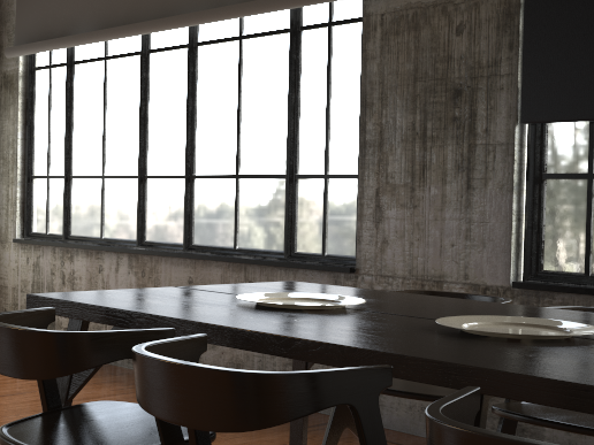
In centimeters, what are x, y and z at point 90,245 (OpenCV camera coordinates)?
(-178, 20, 868)

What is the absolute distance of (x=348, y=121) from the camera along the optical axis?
6.87 metres

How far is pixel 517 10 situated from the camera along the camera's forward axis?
19.3 ft

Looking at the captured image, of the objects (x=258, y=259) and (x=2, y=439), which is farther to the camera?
(x=258, y=259)

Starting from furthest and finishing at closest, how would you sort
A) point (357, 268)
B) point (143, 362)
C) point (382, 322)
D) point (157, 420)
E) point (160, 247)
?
point (160, 247), point (357, 268), point (382, 322), point (157, 420), point (143, 362)

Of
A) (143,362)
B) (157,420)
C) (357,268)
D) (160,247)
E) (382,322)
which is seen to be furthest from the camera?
(160,247)

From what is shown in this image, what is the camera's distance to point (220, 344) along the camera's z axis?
11.1 ft

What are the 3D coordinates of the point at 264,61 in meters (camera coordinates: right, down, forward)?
(-0.24, -1.17, 7.43)

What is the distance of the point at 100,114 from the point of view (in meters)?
8.85

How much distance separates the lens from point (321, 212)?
23.1 ft

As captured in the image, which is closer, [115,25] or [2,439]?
[2,439]

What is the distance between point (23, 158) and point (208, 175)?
2701 mm

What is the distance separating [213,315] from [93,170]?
552 cm

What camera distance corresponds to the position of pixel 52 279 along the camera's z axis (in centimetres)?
919

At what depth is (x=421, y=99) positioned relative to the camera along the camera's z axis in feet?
20.8

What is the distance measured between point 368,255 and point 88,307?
2.98 m

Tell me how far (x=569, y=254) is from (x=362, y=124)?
161cm

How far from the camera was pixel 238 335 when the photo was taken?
3320mm

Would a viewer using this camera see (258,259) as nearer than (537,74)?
No

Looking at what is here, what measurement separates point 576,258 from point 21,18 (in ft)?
19.7

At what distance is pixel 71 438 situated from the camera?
348 cm

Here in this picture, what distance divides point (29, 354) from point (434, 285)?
3476 mm

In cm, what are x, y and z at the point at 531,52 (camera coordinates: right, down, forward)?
(130, -95, 584)
